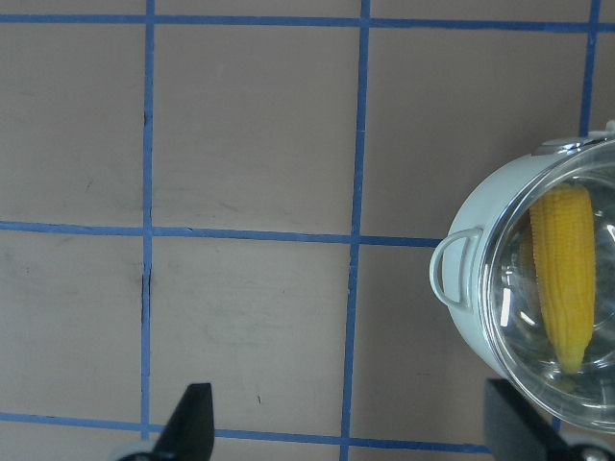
Query: Does reaching the pot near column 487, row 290 mean moving the hand left or right?
Result: right
Query: What is the corn near column 560, row 216's position relative to the fingertips, in the tool frame?
Result: right by 21.1 centimeters; up by 4.6 centimeters; forward by 24.1 centimeters
Query: How far is the lid displaced sideways from the gripper fingers?
Result: right by 21.0 centimeters
